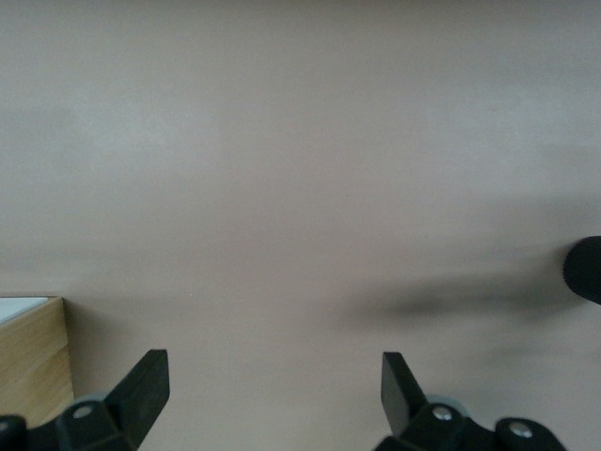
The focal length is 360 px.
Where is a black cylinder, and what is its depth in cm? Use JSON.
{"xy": [588, 267], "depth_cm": 49.3}
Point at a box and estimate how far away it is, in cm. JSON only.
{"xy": [33, 362], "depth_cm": 48.4}
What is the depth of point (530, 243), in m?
0.532
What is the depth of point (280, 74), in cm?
49.6
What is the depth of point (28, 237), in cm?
52.8
